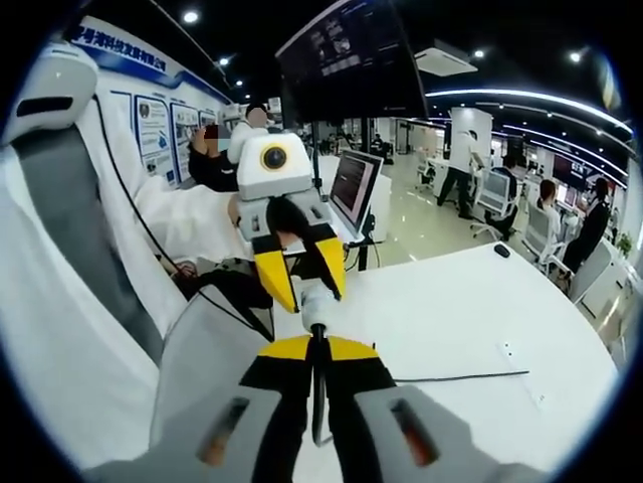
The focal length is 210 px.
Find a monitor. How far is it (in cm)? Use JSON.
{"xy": [358, 170], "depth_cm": 65.6}
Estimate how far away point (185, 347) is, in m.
0.243
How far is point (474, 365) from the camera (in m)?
0.353
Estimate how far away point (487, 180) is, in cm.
204.1
